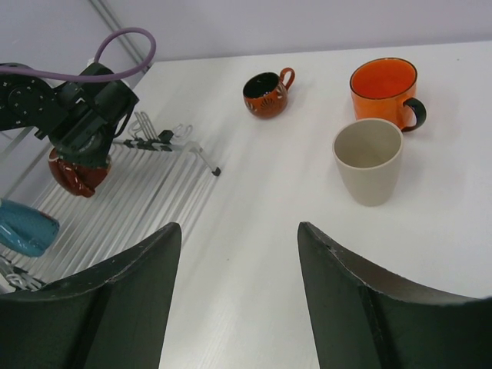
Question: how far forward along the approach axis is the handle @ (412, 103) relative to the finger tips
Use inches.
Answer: 10.0 inches

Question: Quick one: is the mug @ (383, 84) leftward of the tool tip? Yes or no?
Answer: No

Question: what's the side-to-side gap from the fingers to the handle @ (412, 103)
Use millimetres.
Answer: Right: 222 millimetres

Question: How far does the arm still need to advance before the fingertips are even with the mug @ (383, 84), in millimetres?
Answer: 337 millimetres

